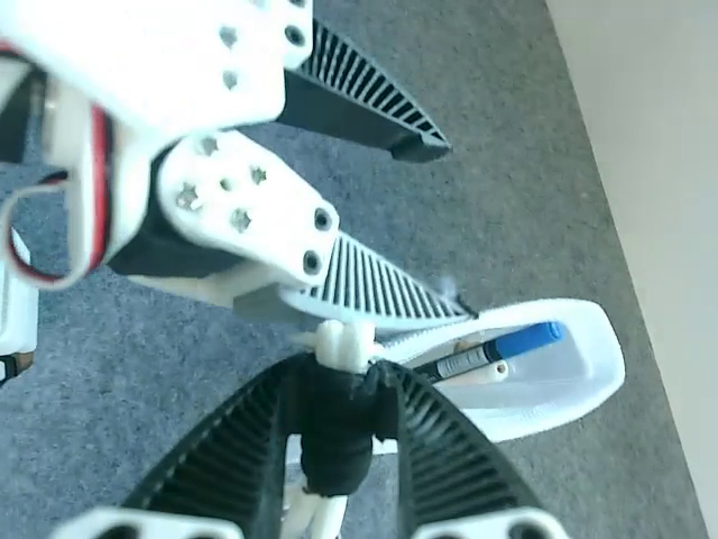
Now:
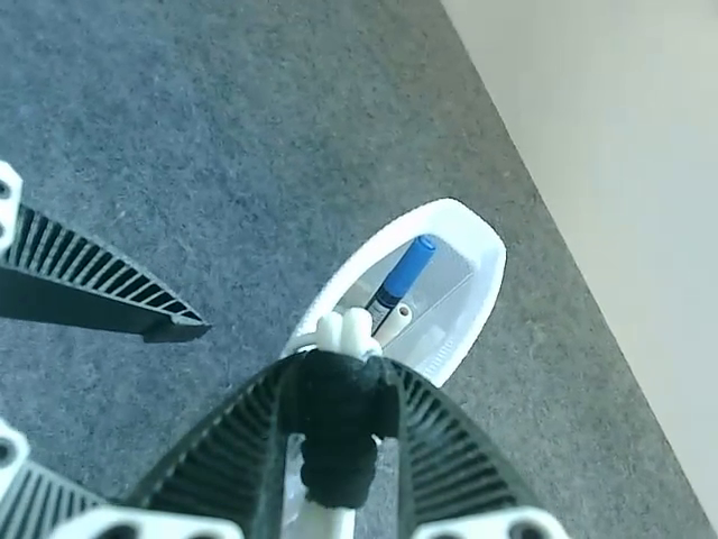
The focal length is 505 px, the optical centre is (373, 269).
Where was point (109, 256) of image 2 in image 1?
moved
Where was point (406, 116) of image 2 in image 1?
[499, 122]
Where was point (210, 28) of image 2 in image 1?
[335, 12]
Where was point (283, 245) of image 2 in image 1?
[368, 224]
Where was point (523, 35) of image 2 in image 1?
[627, 62]
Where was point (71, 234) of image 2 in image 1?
moved
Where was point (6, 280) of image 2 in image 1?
moved
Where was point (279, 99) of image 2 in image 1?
hidden
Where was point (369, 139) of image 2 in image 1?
[461, 139]
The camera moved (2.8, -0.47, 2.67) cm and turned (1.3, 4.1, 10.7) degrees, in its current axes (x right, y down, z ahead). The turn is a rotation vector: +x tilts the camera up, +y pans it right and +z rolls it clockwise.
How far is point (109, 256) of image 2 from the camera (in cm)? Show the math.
Match in image 1: it moved, so can't triangulate
Depth by eye ≈ 14.4 cm
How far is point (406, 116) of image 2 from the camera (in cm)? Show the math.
Match in image 1: (499, 122)
Lens distortion: small
With the camera's turn undone = (499, 122) rotated by (-1.3, -4.1, -10.7) degrees = (433, 119)
Shift in x = 433 - 406 = 27 px
Pixels from centre = 433 - 373 = 60 px
Depth = (focal length · move right - pixels from centre · move ahead) / shift = (505 · 2.8 - 60 · 2.67) / 27 = (1414 - 160.2) / 27 = 1253.8 / 27 = 46.4 cm
